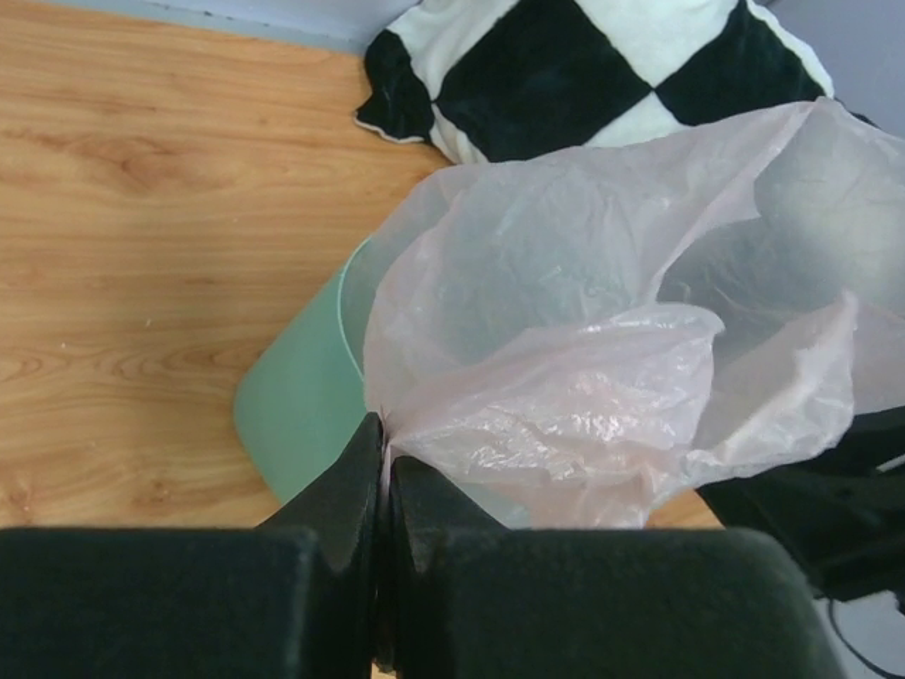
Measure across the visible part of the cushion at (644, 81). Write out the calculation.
Actual size ≈ 46.4 cm
Edge pixels: (371, 81), (830, 81)
Size in pixels = 830 − 371 = 459 px
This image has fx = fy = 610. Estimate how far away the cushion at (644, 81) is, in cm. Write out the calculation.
Depth = focal length × actual size / size in pixels = 610 × 46.4 / 459 = 61.7 cm
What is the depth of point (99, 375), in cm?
46.2
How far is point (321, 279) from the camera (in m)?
0.578
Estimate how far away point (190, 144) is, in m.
0.549
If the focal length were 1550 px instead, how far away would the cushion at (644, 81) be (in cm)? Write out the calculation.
Depth = focal length × actual size / size in pixels = 1550 × 46.4 / 459 = 156.7 cm
